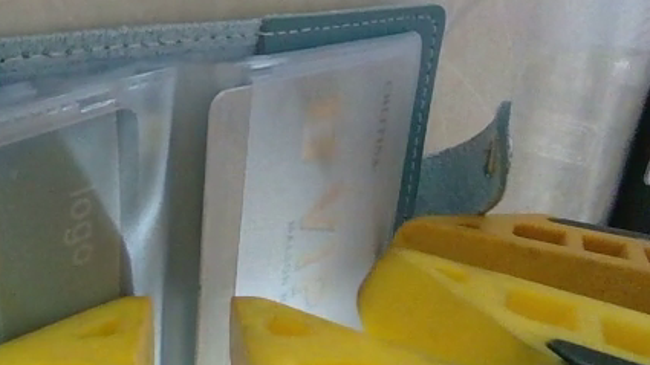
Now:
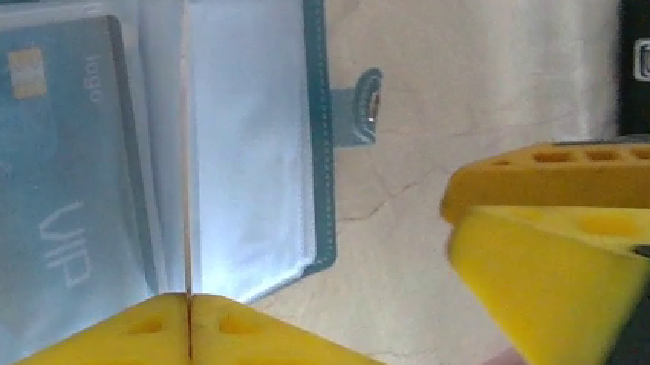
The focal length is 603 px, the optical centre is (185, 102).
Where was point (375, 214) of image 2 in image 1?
hidden
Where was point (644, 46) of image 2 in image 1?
out of view
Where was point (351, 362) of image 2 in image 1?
on the gripper
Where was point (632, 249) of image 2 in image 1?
moved
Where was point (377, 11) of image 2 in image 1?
[441, 78]
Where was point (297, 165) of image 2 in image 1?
hidden
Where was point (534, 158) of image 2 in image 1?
moved
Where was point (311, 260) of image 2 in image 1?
out of view
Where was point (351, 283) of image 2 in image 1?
out of view
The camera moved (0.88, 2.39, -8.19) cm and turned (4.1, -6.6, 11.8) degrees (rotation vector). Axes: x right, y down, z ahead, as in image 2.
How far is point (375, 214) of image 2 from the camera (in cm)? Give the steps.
Same point in image 1: hidden, so can't triangulate
Depth by eye ≈ 23.8 cm
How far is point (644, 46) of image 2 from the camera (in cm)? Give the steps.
Same point in image 1: out of view, so can't triangulate
Depth by eye ≈ 36.6 cm
